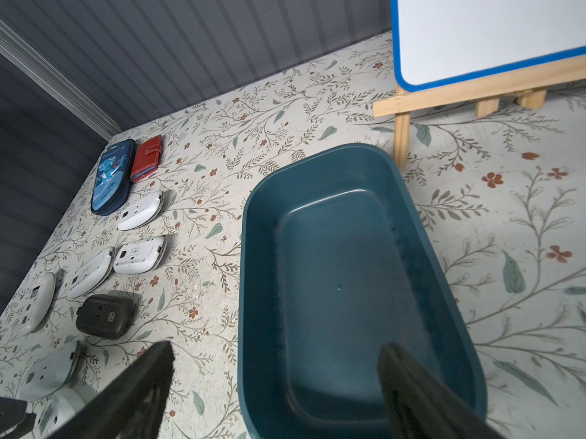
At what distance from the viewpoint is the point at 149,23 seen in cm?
50.1

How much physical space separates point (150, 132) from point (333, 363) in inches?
27.38

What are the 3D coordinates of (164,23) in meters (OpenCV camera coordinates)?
(-0.272, -0.388, 0.497)

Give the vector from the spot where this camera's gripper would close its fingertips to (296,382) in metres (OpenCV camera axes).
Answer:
(0.008, 0.095, 0.140)

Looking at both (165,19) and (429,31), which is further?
(165,19)

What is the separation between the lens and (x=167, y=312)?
13.45 inches

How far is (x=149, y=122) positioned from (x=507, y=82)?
779 millimetres

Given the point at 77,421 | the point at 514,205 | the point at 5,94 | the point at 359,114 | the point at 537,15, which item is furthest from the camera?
the point at 5,94

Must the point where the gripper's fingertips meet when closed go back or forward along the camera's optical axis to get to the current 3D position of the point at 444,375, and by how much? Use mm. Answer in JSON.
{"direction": "forward", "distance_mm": 97}

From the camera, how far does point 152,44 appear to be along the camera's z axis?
53.8 centimetres

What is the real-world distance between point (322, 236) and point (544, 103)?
0.880 feet

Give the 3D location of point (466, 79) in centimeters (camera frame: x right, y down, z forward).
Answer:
(15.0, -11.4, 22.1)

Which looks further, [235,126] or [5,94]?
[5,94]

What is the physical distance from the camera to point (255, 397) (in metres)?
0.195

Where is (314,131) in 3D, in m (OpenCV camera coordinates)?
(0.033, -0.135, 0.401)

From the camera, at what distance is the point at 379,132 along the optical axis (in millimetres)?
345

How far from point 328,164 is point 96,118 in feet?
2.725

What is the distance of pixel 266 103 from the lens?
494 mm

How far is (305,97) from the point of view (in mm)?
449

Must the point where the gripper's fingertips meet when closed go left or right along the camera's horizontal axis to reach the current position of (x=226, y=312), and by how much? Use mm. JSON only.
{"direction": "left", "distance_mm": 79}

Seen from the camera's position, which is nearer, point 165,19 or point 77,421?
point 77,421

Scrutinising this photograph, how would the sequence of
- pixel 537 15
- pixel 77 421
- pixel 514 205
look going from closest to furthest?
pixel 77 421, pixel 537 15, pixel 514 205

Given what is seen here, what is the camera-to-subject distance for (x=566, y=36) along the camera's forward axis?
186mm

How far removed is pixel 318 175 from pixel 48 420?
1.554ft

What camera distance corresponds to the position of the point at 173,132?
59.8 cm

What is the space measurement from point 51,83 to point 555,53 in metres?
1.005

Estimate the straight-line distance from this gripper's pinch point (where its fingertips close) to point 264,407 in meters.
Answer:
0.137
